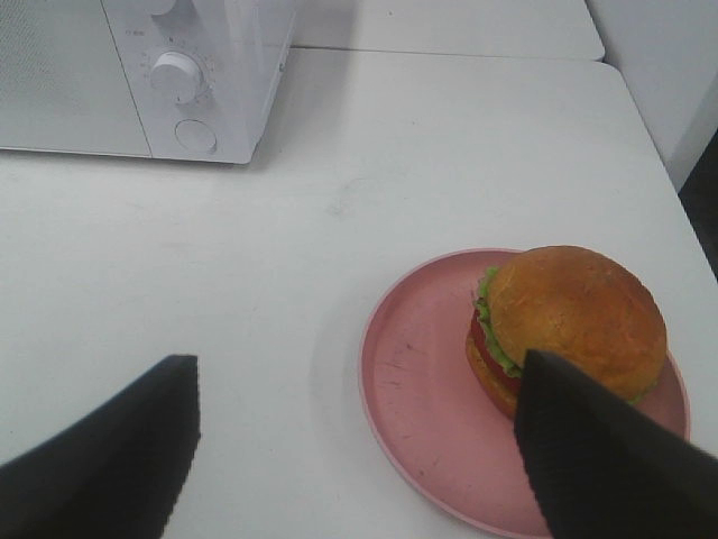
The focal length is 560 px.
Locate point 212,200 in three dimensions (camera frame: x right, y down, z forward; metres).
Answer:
(-0.135, -0.043, 0.516)

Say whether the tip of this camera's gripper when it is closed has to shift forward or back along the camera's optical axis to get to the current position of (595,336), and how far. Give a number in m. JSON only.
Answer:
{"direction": "forward", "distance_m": 0.189}

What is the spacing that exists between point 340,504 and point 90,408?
179mm

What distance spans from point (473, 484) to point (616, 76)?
532 millimetres

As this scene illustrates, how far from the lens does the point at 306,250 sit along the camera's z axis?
475 millimetres

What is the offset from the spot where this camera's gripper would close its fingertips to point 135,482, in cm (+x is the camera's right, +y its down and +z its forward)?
(-3.5, 0.5, -3.2)

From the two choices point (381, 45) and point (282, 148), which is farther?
point (381, 45)

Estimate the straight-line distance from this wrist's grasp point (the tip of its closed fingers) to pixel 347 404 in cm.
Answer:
27.1

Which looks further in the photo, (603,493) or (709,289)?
(709,289)

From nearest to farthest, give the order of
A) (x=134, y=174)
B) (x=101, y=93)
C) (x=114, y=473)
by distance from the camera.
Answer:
(x=114, y=473), (x=101, y=93), (x=134, y=174)

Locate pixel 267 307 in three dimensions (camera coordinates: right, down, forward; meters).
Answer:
(-0.071, 0.046, 0.435)

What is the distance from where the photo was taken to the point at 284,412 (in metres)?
0.376

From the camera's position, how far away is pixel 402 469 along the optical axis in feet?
1.094

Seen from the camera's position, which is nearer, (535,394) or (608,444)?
(608,444)

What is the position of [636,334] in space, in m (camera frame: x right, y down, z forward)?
(0.151, 0.047, 0.307)

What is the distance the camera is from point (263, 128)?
56.1cm

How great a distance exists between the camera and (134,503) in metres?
0.088

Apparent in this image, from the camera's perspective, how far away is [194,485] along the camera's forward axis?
344 mm

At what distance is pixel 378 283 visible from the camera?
451mm

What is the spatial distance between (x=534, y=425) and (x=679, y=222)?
0.470 m

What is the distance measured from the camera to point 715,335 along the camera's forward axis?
423mm

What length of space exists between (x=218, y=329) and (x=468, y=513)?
21.4cm

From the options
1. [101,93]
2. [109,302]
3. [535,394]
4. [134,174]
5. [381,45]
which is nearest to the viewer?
[535,394]

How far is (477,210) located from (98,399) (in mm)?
341

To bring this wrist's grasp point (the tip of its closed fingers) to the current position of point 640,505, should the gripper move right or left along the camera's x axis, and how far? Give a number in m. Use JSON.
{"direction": "right", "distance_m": 0.037}

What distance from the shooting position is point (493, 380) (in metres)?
0.359

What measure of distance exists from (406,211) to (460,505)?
0.842 feet
